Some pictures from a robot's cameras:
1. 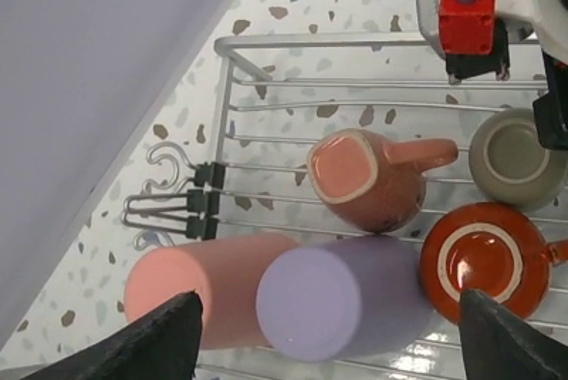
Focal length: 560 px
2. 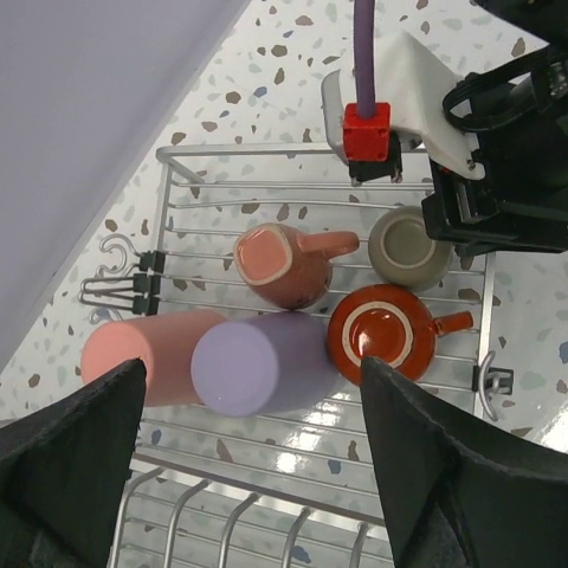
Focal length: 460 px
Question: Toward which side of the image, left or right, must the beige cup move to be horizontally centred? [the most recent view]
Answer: left

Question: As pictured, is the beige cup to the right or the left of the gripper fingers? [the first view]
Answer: right

